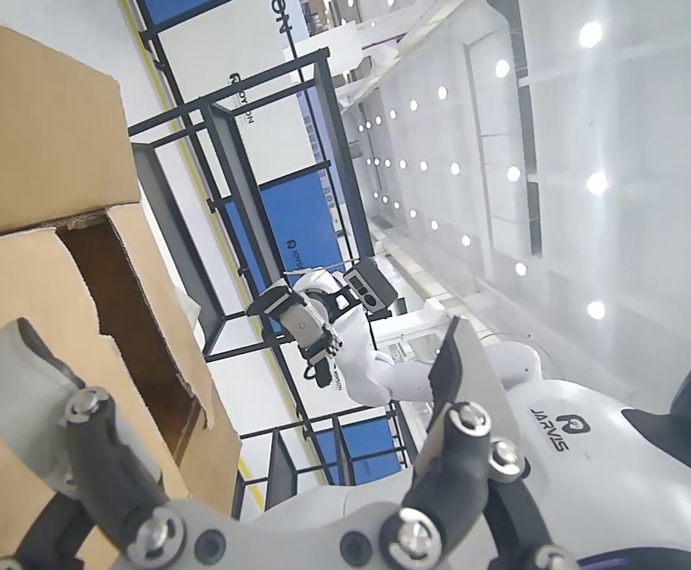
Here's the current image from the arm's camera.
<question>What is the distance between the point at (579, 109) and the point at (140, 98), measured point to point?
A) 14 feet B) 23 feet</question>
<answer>A) 14 feet</answer>
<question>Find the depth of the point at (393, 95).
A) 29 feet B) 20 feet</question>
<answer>B) 20 feet</answer>
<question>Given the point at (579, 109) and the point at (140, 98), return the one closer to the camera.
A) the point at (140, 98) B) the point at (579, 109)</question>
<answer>A) the point at (140, 98)</answer>
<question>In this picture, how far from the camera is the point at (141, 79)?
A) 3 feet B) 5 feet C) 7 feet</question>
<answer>C) 7 feet</answer>
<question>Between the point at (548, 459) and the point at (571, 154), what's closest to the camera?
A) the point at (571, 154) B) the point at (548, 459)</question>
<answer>B) the point at (548, 459)</answer>
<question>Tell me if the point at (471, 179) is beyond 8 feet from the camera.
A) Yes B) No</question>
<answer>A) Yes</answer>
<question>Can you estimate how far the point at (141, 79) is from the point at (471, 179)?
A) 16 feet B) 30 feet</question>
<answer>A) 16 feet</answer>
